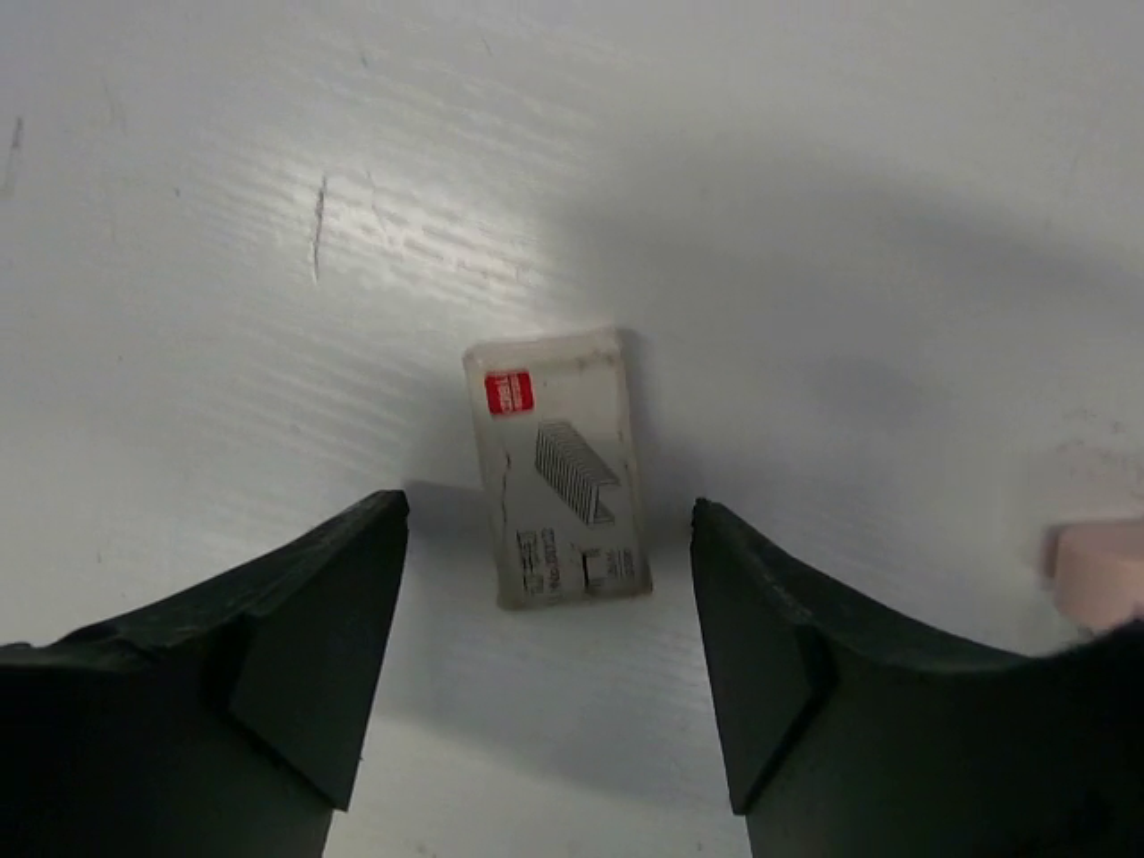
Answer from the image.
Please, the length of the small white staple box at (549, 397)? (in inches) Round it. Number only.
2
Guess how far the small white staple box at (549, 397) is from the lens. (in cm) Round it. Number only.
13
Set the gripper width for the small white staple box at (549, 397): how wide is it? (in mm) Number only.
30
